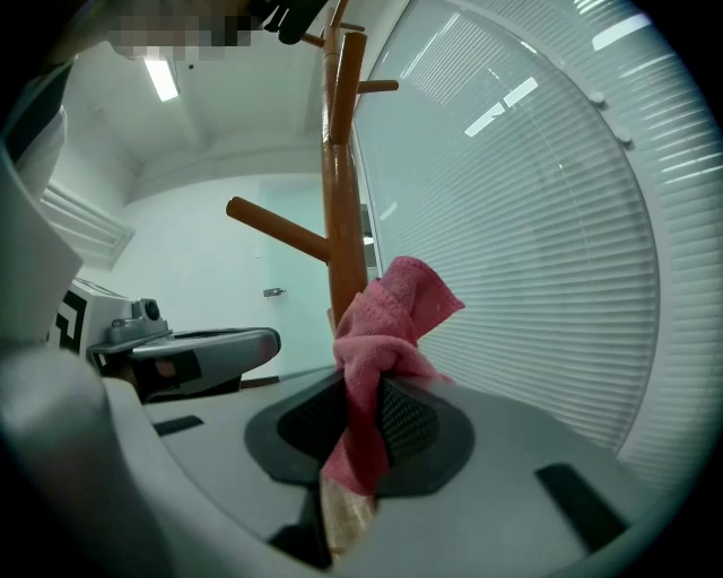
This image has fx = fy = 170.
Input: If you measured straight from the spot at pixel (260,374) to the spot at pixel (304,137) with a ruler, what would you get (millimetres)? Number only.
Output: 2446
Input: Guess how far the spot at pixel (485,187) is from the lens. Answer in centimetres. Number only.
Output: 35.9
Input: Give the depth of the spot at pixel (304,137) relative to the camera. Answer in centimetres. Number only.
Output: 150.2
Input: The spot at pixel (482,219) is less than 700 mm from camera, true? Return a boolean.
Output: true
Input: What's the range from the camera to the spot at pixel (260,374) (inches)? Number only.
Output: 45.5
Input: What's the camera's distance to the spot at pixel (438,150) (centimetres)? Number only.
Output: 45.9
